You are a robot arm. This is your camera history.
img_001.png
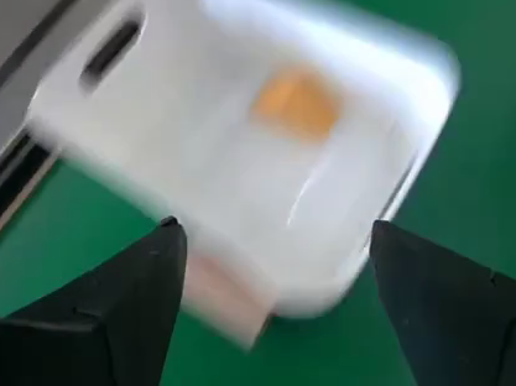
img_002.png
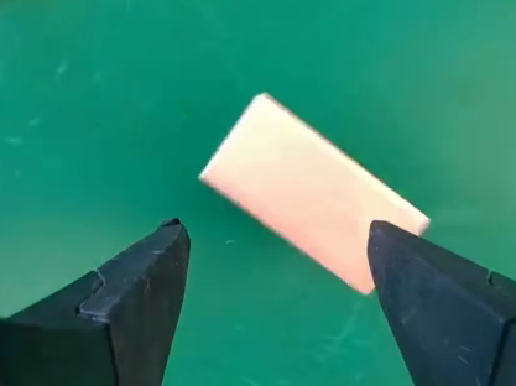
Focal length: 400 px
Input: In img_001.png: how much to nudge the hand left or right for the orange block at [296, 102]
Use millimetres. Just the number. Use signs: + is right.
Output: 22
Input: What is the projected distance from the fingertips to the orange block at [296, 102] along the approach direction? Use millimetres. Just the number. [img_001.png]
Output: 154
